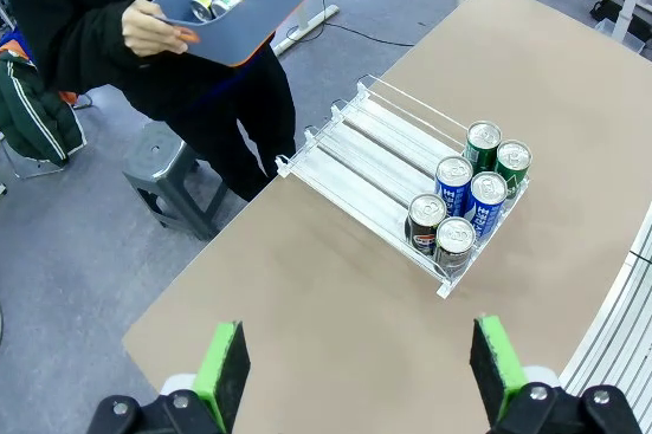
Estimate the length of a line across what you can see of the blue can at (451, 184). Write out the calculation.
True size ≈ 4.6 cm
Edge pixels: (436, 182), (468, 188)
Size in the image = √((468 - 436)² + (188 - 182)²) = 33 px
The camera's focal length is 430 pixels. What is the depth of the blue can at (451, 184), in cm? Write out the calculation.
Distance = focal length × true size / size in the image = 430 × 4.6 / 33 = 59.9 cm
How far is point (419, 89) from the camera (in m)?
0.84
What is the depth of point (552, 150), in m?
0.74
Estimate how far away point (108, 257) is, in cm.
173.5
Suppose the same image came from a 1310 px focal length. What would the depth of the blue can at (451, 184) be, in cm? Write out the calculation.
Distance = focal length × true size / size in the image = 1310 × 4.6 / 33 = 182.6 cm
